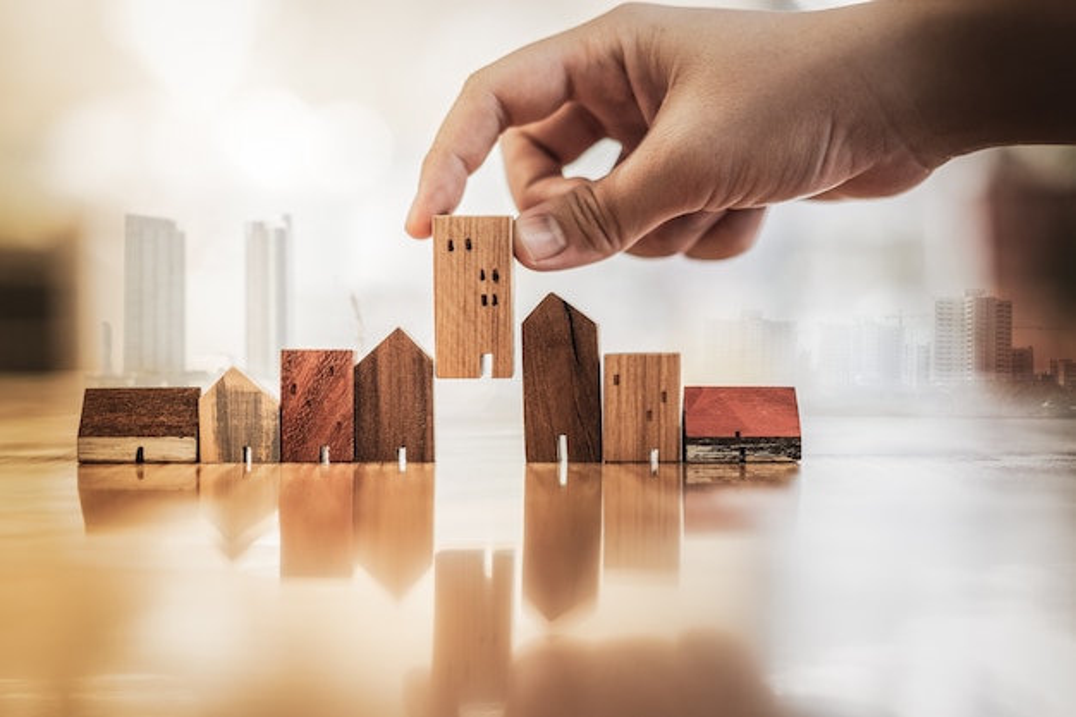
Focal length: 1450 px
The dark brown wooden house model at 561,384 has a width of 26 mm.
The maximum extent of the red roof house model at 741,423 is roughly 40 mm.
The breadth of the light brown wooden house model at 473,296 is about 24 mm.
